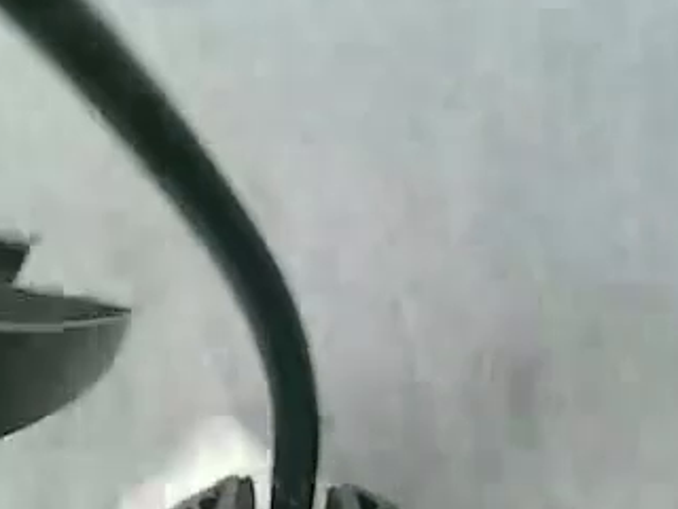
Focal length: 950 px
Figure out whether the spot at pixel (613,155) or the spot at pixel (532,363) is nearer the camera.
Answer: the spot at pixel (532,363)
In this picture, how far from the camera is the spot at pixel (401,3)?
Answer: approximately 38.5 centimeters
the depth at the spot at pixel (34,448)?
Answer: approximately 27.0 centimeters
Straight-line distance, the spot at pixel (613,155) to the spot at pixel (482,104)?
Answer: approximately 5.0 centimeters
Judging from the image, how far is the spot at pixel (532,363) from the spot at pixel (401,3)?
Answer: approximately 17.2 centimeters
